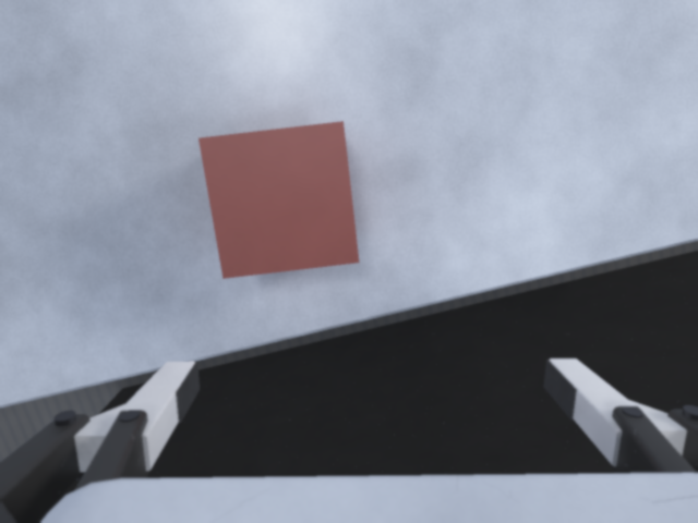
> the camera and the block near (280, 199) less than 30 centimetres apart? (yes/no)
yes
> What distance is the surface at (2, 254) from the camera at? Roughly is fine. Spell it out.
twenty-three centimetres
> What's the camera's distance to the surface at (353, 398)? Roughly is fine. Spell it out.
seventy-two centimetres
> What is the true 3D distance from the block near (280, 199) to the surface at (406, 147)? Roughly is fine. Spell it out.
eight centimetres
> What distance separates the surface at (181, 226) from the camera? Roughly is fine. Spell it out.
twenty-three centimetres
> Between the surface at (44, 16) and the surface at (546, 99), what's the distance? Roughly is fine. Spell it out.
twenty-three centimetres
> i need the depth for the surface at (406, 147)
Roughly is fine. Spell it out.
twenty-three centimetres
> Depth to the surface at (641, 206), please. Roughly is fine. Spell it out.
twenty-four centimetres
